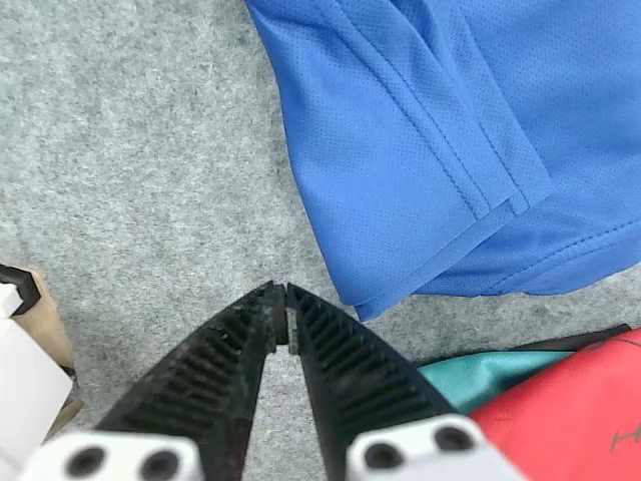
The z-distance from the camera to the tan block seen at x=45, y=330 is 20.7 centimeters.
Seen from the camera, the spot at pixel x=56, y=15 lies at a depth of 15.7 centimeters.
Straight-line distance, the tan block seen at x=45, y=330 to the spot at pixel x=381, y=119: 17.4 centimeters.
